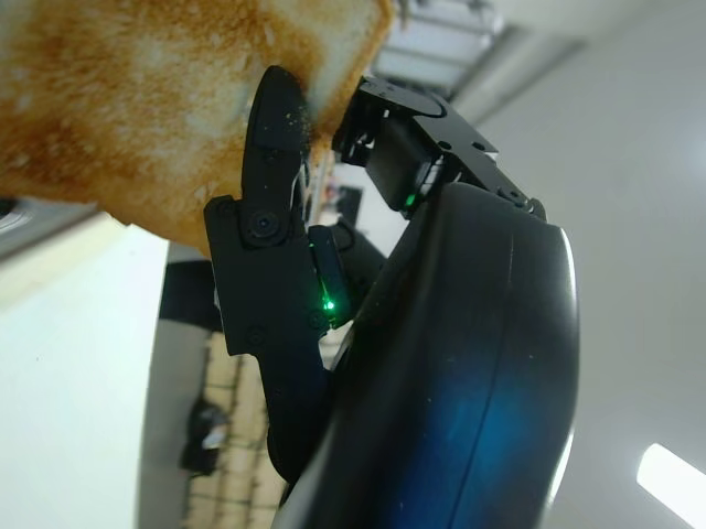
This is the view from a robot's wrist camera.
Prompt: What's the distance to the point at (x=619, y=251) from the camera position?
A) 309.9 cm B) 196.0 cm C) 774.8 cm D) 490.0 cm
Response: B

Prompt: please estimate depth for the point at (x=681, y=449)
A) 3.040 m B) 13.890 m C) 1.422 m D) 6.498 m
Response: C

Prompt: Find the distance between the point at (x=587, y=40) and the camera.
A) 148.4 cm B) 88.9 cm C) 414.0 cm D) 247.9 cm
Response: D

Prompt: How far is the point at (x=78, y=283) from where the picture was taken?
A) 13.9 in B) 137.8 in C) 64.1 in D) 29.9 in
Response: A

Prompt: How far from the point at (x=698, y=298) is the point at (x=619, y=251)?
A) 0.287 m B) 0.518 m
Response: B

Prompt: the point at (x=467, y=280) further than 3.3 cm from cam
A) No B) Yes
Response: B

